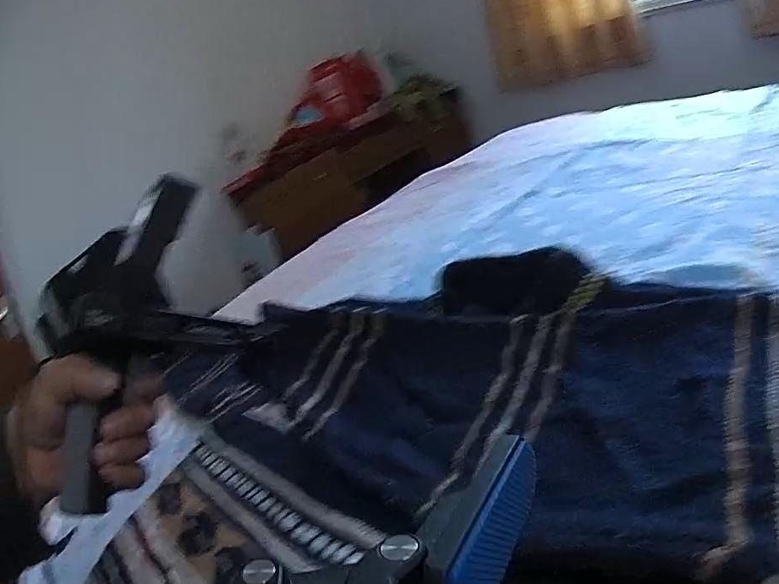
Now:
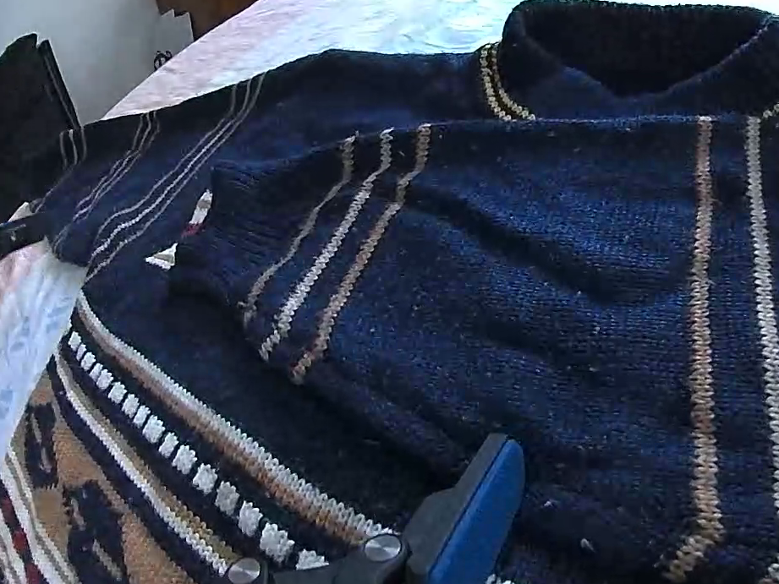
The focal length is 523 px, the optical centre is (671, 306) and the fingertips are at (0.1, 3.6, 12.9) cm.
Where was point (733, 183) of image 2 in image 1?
[521, 357]
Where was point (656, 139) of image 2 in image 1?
[491, 338]
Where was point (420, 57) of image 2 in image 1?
[403, 300]
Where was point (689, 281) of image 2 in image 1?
[480, 410]
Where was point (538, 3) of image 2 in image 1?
[455, 265]
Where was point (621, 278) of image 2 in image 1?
[453, 412]
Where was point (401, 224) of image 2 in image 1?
[364, 377]
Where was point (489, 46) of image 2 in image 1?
[439, 293]
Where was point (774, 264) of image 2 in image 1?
[523, 399]
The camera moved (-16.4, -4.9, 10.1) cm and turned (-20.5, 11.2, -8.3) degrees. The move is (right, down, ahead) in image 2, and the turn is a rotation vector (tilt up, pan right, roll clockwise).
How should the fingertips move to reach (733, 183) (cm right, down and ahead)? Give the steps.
Same point in image 1: (521, 357)
Lens distortion: small
With the camera's turn undone = (521, 357) rotated by (20.5, -11.2, 8.3) degrees = (401, 129)
Disparity in x = 401 − 733 = -332 px
Pixels from centre = 401 − 671 = -270 px
Depth = (focal length × move right − pixels from centre × move ahead) / disparity = (523 × (-16.4) − (-270) × 10.1) / (-332) = (-8577.2 − (-2727)) / (-332) = -5850.2 / (-332) = 17.6 cm
Right of the camera = (x − centre x) × depth / focal length = (733 − 671) × 17.6 / 523 = 2.1 cm
Down from the camera = (y − centre y) × depth / focal length = (183 − 306) × 17.6 / 523 = -4.1 cm
Offset = (right, down, depth) − fingertips = (2.1, -4.1, 17.6) − (0.1, 3.6, 12.9) = (2.0, -7.7, 4.7) cm
Between the fingers? no
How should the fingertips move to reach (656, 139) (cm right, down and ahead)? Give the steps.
Same point in image 1: (491, 338)
Lens distortion: small
With the camera's turn undone = (491, 338) rotated by (20.5, -11.2, 8.3) degrees = (363, 100)
Disparity in x = 363 − 656 = -293 px
Pixels from centre = 363 − 671 = -308 px
Depth = (focal length × move right − pixels from centre × move ahead) / disparity = (523 × (-16.4) − (-308) × 10.1) / (-293) = (-8577.2 − (-3110.8)) / (-293) = -5466.4 / (-293) = 18.7 cm
Right of the camera ≈ -0.6 cm
Down from the camera ≈ -6.2 cm
Offset = (right, down, depth) − fingertips = (-0.6, -6.2, 18.7) − (0.1, 3.6, 12.9) = (-0.7, -9.8, 5.8) cm
Between the fingers? no
